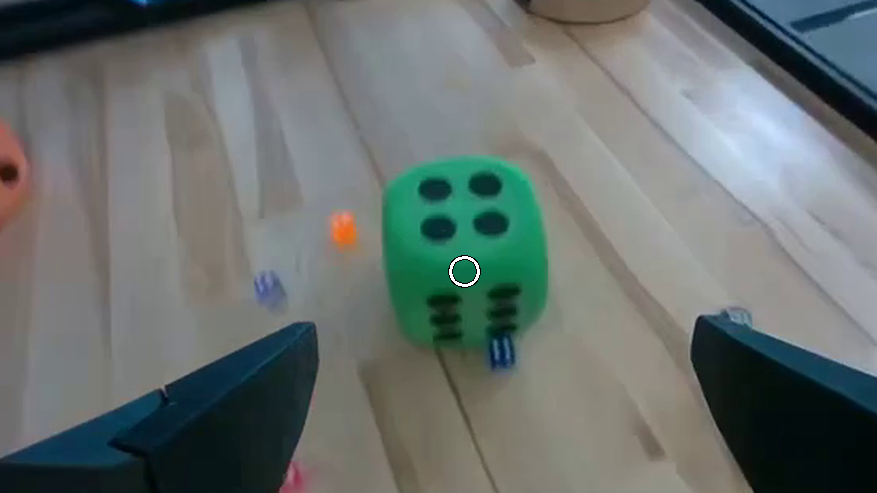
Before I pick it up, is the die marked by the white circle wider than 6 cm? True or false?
True

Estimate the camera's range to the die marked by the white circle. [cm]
23.7 cm

